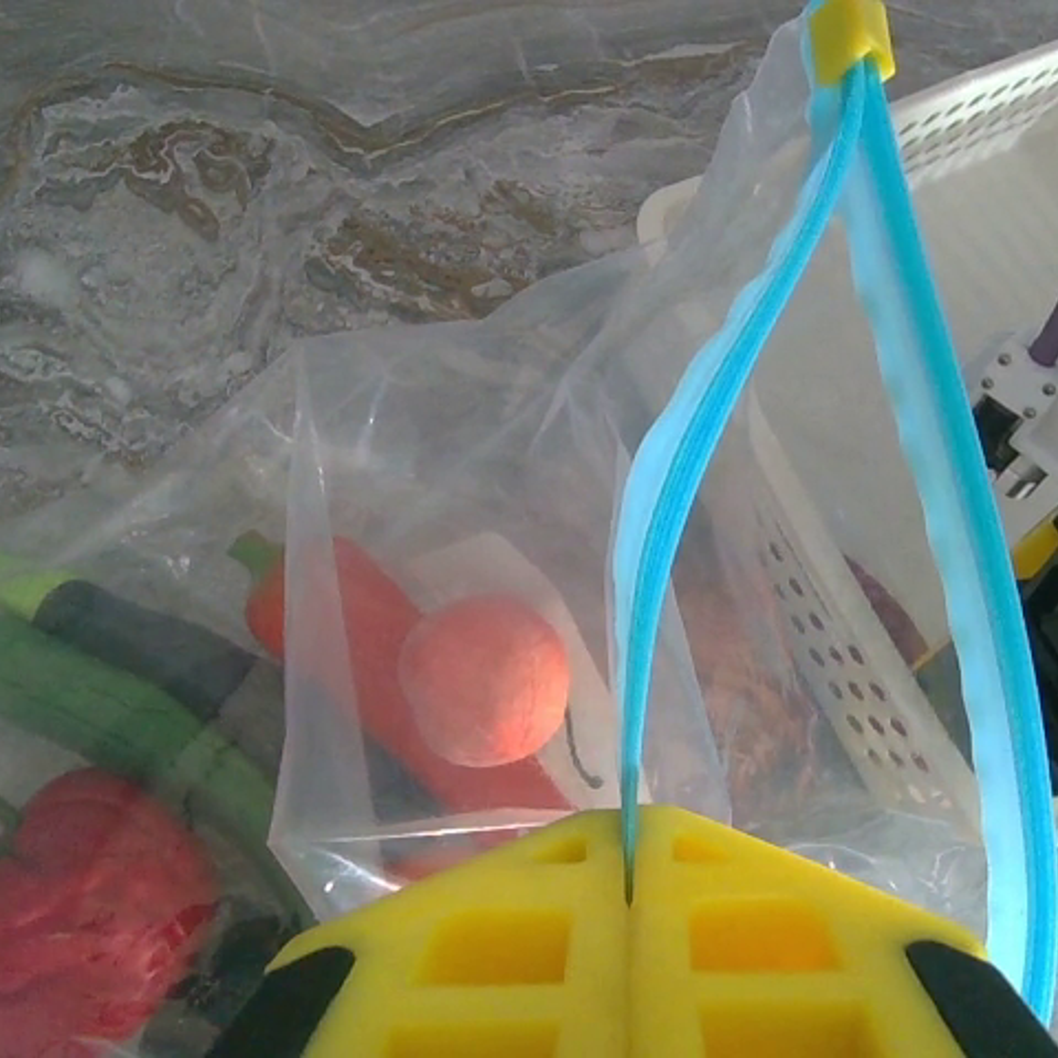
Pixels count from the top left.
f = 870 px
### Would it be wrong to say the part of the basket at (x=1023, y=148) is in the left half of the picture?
Yes

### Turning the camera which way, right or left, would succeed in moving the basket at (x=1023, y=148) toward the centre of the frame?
Right

